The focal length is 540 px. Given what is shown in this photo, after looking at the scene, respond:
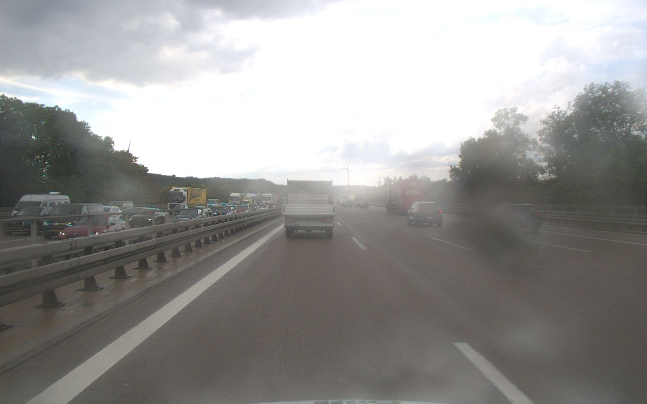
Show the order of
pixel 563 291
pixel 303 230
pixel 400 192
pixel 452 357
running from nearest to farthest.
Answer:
pixel 452 357, pixel 563 291, pixel 303 230, pixel 400 192

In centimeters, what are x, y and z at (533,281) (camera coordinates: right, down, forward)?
(404, 155, 1074)

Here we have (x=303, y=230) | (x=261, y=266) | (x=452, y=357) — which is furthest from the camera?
(x=303, y=230)

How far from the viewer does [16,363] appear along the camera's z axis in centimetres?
501

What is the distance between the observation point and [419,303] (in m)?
8.25

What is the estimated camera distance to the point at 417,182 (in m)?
61.0

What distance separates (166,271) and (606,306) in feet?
26.5

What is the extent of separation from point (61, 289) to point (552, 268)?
10.5m

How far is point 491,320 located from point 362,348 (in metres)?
2.29

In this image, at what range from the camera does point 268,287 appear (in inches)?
391

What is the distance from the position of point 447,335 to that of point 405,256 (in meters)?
8.98

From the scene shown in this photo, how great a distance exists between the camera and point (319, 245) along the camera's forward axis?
19351 millimetres

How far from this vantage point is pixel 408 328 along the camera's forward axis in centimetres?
665

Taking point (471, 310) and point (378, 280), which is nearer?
point (471, 310)

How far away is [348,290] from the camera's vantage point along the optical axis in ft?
30.9

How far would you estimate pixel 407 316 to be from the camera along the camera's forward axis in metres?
7.39

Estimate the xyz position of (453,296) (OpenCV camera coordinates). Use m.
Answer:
(2.06, 1.54, 8.98)

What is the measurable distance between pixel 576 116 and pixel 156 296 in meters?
81.7

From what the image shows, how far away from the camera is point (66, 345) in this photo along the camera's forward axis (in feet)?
19.0

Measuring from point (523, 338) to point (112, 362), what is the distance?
4.41 m

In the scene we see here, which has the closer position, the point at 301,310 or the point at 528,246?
the point at 301,310

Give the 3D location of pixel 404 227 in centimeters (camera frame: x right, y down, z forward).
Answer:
(456, 165, 3258)
